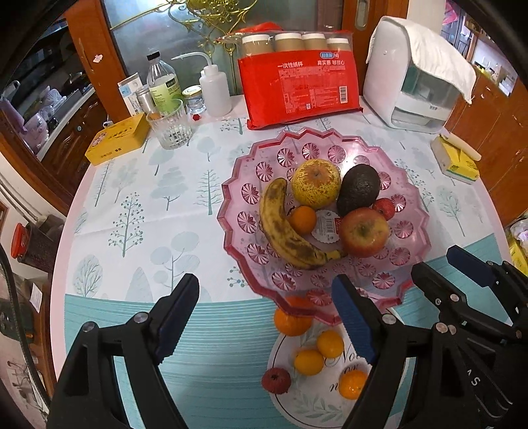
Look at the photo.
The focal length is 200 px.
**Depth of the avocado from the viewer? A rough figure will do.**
Close to 0.25 m.

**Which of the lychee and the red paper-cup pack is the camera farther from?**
It's the red paper-cup pack.

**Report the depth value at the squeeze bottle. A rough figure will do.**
It's about 0.37 m away.

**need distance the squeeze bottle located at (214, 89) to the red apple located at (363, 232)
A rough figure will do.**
Somewhere around 0.41 m.

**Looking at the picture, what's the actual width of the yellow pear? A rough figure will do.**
I'd put it at 0.06 m.

